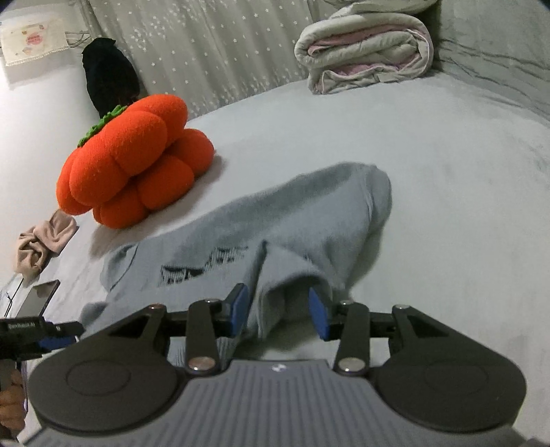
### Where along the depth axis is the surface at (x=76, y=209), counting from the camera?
0.414 metres

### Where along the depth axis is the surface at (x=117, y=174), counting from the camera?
0.398 metres

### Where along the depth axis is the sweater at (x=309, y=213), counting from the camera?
0.301 metres

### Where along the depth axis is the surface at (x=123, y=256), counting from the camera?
0.376 metres

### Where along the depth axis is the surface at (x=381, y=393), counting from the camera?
0.043 metres

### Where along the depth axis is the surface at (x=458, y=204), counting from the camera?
0.240 metres

